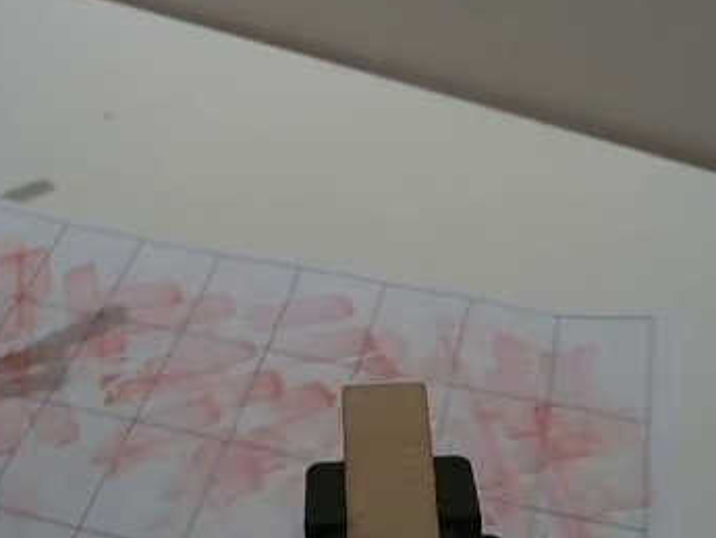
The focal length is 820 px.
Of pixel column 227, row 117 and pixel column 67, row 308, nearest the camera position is pixel column 67, row 308.
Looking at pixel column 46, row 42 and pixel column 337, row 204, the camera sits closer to pixel column 337, row 204.
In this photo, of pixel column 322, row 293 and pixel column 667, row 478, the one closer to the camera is pixel column 667, row 478.
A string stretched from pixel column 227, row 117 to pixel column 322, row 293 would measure 11cm.
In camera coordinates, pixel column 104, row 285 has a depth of 30cm.
